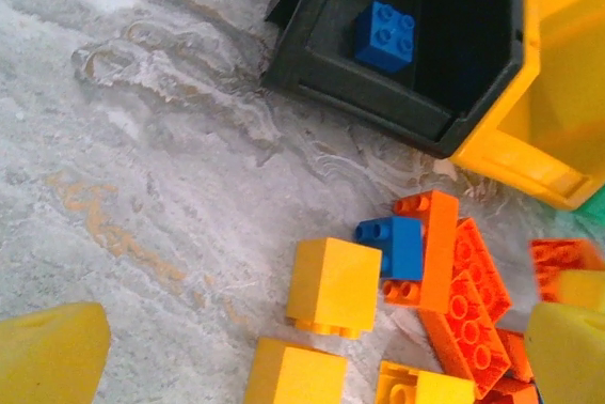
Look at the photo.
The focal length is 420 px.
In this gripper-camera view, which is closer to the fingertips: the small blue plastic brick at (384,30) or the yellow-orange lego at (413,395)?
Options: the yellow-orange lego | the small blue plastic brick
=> the yellow-orange lego
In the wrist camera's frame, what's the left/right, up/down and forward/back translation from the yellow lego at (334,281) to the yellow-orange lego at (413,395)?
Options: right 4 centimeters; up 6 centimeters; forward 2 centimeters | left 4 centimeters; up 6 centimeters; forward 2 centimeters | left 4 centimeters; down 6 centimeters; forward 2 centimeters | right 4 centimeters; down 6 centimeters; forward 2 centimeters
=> right 4 centimeters; down 6 centimeters; forward 2 centimeters
